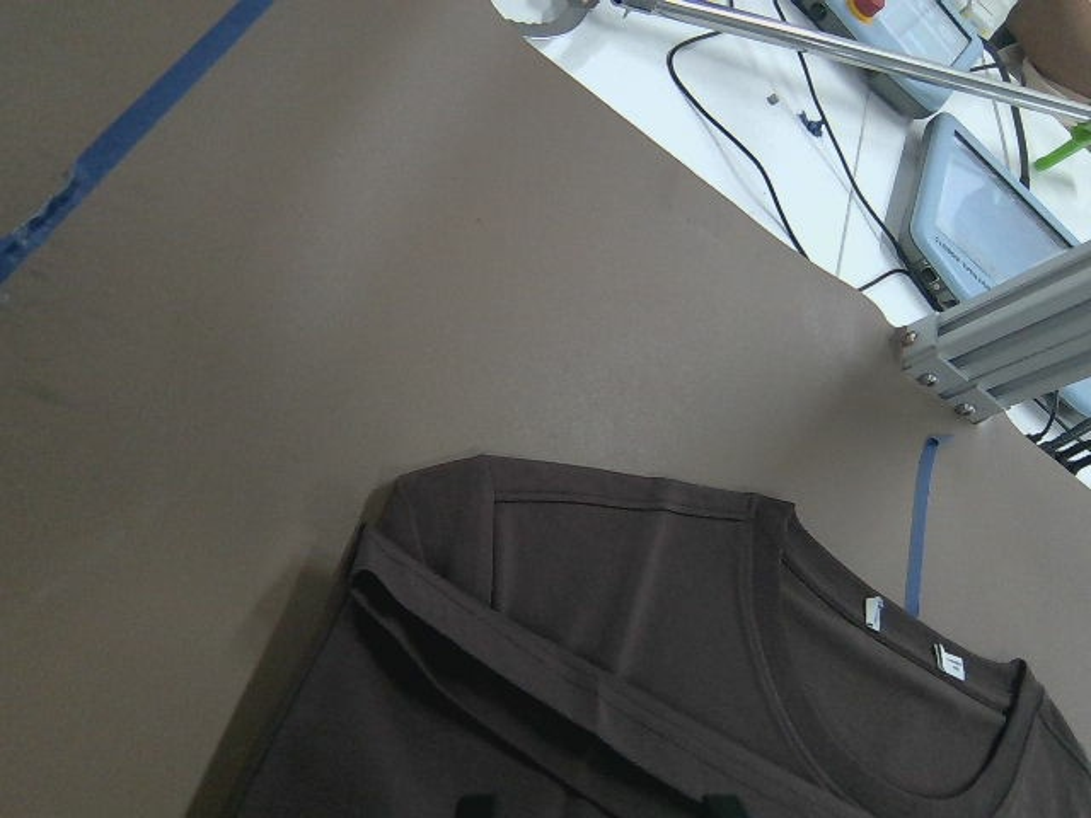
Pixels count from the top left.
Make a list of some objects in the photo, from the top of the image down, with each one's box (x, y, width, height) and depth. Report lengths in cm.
1. gray tablet device: [888, 112, 203, 304]; 72.5 cm
2. bright green plastic object: [1033, 123, 58, 47]; 85.8 cm
3. aluminum extrusion bar: [900, 242, 191, 179]; 41.0 cm
4. dark gray t-shirt: [240, 457, 851, 361]; 28.8 cm

